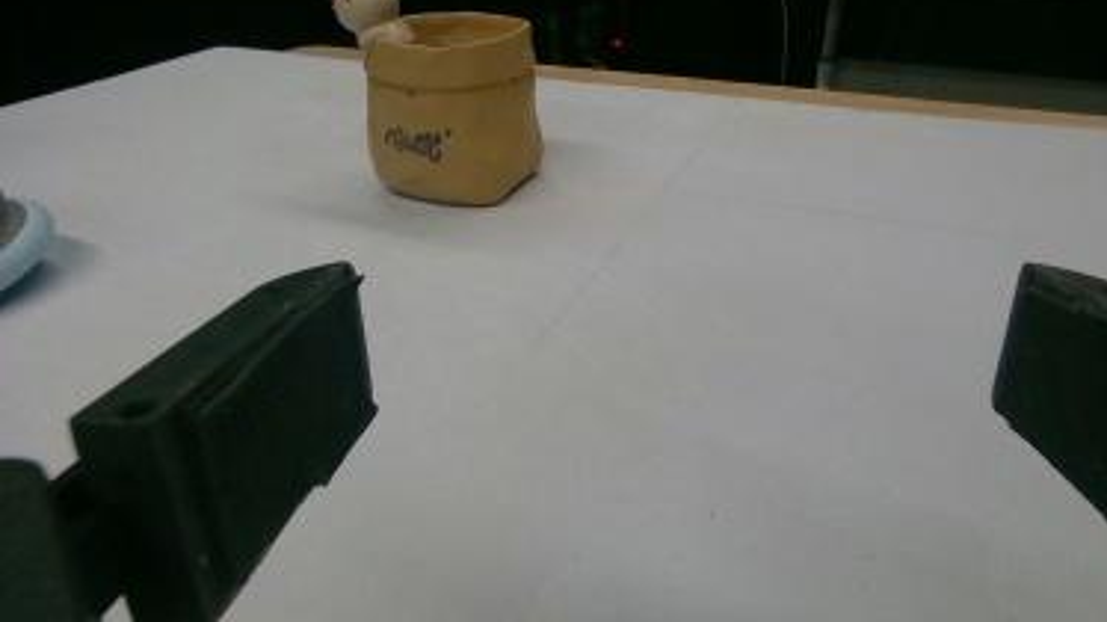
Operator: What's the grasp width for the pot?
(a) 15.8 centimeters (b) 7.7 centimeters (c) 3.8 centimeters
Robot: b
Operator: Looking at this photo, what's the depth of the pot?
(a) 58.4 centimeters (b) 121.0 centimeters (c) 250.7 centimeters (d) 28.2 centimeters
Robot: d
